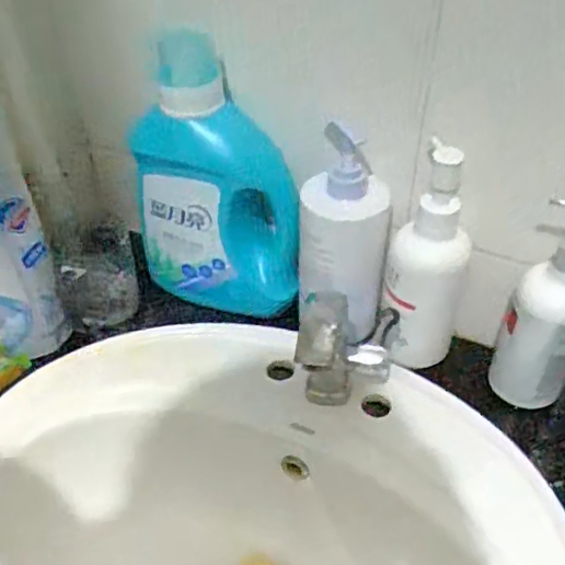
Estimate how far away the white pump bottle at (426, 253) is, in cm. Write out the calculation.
Endpoints: (450, 145), (404, 367)
Physical size ≈ 20.5 cm
Apparent size = √((450 - 404)² + (367 - 145)²) = 227 px
Focal length ≈ 660 px
Depth = focal length × physical size / apparent size = 660 × 20.5 / 227 = 59.6 cm
